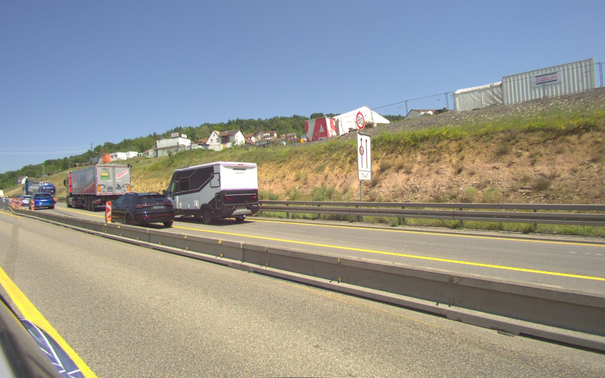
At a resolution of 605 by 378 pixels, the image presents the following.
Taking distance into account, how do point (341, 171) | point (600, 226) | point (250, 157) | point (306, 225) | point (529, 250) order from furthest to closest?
point (250, 157), point (341, 171), point (306, 225), point (600, 226), point (529, 250)

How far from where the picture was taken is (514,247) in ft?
25.0

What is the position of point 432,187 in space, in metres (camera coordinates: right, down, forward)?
(6.89, -0.04, 16.08)

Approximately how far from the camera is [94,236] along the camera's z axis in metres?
11.3

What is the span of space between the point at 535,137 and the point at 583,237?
880cm

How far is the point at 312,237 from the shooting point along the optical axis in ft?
31.7

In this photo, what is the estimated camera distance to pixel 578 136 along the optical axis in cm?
1420

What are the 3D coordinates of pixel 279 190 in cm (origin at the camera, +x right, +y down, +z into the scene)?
(-140, 20, 2341)

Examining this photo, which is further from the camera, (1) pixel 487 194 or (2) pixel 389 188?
(2) pixel 389 188

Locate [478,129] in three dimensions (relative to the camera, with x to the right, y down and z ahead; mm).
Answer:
(10964, -3458, 19053)

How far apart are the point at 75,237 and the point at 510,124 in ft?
67.3

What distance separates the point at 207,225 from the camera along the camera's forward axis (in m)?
14.2

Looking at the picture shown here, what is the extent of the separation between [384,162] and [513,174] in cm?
680

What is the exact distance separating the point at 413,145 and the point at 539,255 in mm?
13849

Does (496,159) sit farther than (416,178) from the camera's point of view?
No

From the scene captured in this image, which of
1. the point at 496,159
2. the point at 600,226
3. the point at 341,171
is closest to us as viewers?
the point at 600,226

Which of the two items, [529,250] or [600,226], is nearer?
[529,250]

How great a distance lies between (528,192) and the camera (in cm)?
1305

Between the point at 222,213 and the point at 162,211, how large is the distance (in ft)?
7.74

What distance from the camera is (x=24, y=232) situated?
42.2 ft

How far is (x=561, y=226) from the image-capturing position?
368 inches

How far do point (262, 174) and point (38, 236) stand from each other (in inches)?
345

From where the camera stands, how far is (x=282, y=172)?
26.0 m
